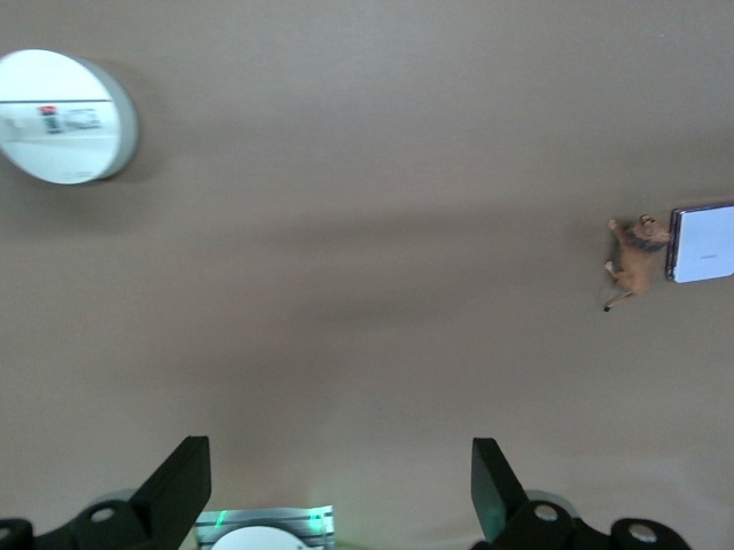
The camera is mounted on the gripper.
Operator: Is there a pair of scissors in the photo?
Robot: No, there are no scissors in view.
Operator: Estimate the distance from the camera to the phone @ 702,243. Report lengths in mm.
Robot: ~498mm
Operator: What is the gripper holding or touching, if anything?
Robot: The gripper isn't holding anything, as the space between its two black fingers is open.
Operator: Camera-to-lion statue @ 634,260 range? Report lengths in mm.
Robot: ~496mm
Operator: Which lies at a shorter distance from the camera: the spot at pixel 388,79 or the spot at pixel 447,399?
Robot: The spot at pixel 388,79
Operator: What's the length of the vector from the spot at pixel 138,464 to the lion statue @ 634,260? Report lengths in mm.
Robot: ~670mm
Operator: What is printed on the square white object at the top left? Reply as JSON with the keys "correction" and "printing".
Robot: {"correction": "The white object at the top left is round, not square.", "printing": "a small red mark and some dark markings too blurry to read"}
